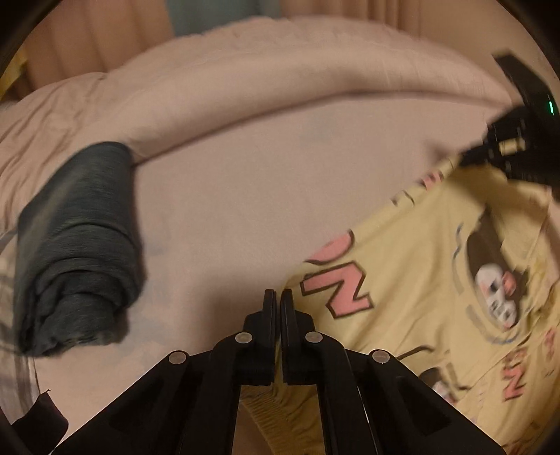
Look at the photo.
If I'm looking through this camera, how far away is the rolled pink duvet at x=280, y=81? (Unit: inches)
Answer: 9
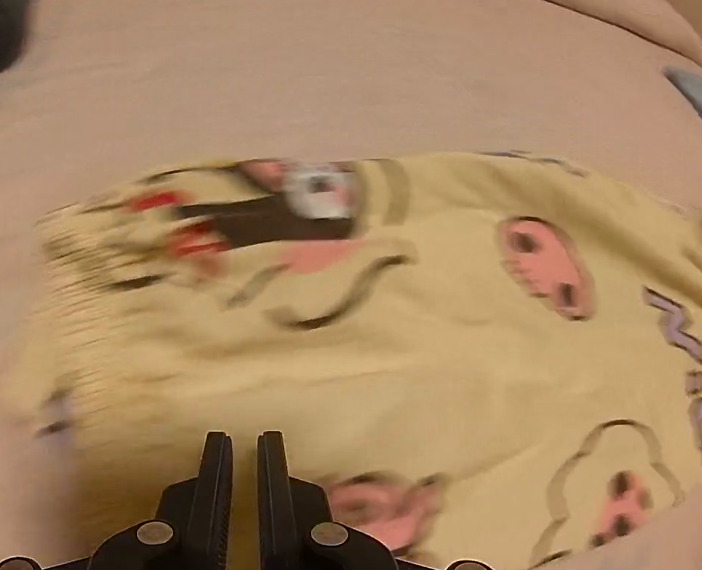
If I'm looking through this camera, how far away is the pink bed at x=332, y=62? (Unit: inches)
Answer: 12
